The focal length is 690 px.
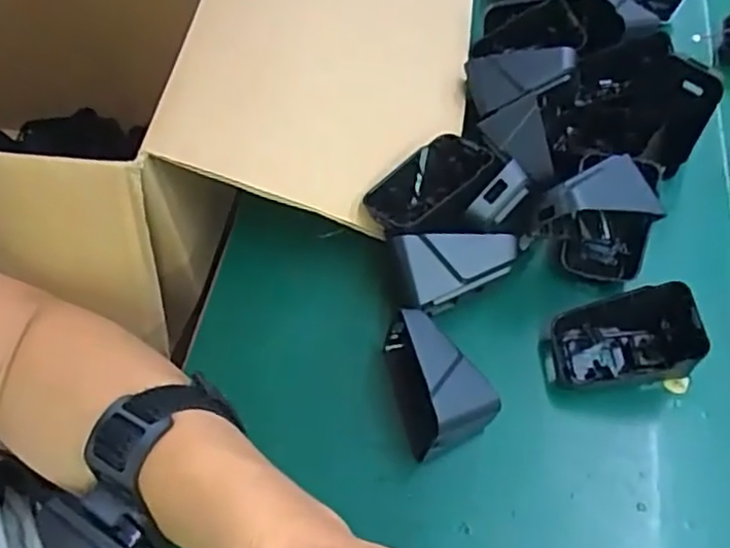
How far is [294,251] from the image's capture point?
1.459ft

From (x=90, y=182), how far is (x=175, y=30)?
17.61 inches

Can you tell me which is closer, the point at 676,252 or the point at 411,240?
the point at 411,240

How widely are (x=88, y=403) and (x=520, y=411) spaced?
216mm

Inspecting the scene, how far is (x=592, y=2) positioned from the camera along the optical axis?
470 mm

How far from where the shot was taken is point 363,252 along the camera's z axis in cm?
40.3

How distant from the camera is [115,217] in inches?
14.73

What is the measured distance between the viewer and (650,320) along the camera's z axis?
35.4cm

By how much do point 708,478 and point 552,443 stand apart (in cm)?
7.3

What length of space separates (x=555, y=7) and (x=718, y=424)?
28.2cm

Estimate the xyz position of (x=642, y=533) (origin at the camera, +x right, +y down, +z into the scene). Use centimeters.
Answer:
(12.9, 12.0, 32.3)

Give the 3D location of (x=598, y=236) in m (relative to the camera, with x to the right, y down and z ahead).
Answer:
(0.133, -0.021, 0.396)

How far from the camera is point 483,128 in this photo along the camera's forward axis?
426mm

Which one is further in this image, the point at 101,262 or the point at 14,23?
the point at 14,23

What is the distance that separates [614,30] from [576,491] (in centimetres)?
30.4

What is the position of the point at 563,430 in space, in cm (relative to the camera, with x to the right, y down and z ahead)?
(10.2, 8.0, 35.9)

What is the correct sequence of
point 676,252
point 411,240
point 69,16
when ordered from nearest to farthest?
point 411,240 < point 676,252 < point 69,16

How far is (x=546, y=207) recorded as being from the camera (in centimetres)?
34.9

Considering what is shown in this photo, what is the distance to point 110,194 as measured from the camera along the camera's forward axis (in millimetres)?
366

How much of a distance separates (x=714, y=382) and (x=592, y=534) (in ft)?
0.35

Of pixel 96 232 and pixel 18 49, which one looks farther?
pixel 18 49

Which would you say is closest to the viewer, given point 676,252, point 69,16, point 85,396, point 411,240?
point 85,396

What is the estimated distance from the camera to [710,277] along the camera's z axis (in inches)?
15.71
